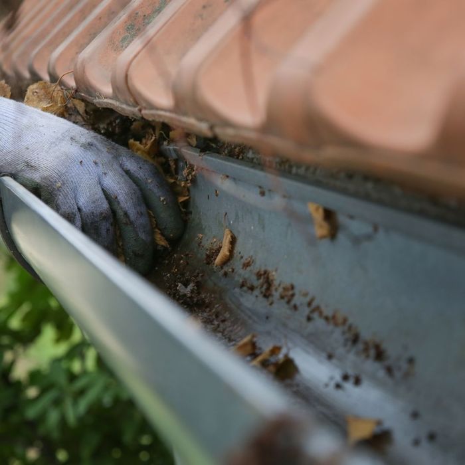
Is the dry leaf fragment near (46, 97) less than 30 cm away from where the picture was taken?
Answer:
no
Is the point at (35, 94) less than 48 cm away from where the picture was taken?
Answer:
no
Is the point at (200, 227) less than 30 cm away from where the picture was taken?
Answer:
no
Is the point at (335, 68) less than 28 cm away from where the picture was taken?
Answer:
no
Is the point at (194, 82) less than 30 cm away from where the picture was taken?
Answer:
no
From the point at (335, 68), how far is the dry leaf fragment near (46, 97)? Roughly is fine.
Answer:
approx. 17 in
